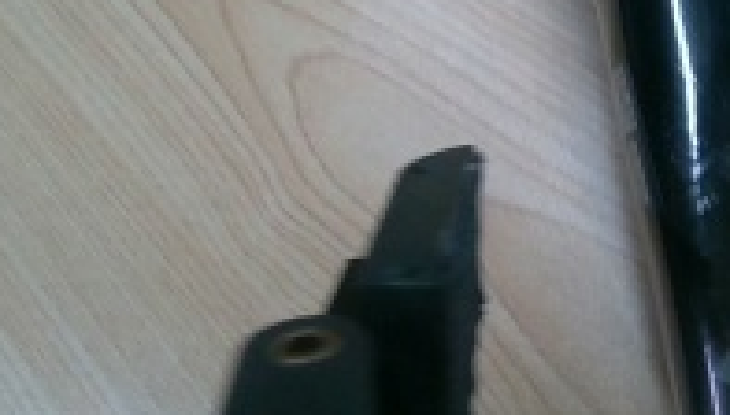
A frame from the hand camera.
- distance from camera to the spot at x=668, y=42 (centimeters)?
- ~10.7 cm
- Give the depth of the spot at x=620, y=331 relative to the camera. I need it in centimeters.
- ~13.3 cm
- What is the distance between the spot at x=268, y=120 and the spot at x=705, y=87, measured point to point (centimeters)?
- ~9.2 cm
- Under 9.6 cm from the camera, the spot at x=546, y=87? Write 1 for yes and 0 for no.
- 0
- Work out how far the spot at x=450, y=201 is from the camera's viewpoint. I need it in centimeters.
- ~8.8 cm
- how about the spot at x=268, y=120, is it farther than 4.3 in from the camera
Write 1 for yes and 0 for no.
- 1
